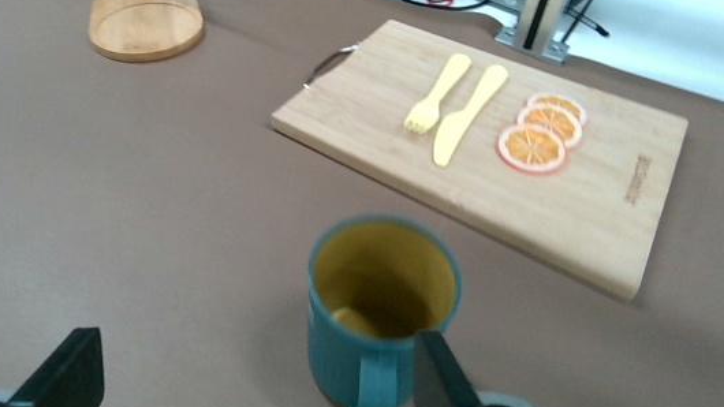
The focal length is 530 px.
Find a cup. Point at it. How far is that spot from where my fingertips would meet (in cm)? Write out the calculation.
Where the fingertips would meet: pixel (257, 360), depth ≈ 16.4 cm
Cup: pixel (383, 273), depth ≈ 34.3 cm
Forward = object depth - fingertip depth = 34.3 - 16.4 = 17.9 cm
Right of the fingertips ≈ 7.0 cm
Down from the fingertips ≈ 1.1 cm
Distance = √(forward² + right² + down²) = √(17.9² + 7.0² + 1.1²) = 19.3 cm
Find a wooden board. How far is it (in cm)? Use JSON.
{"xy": [585, 216], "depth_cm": 41.9}
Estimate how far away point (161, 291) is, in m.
0.384
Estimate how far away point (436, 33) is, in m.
0.649
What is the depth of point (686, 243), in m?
0.418
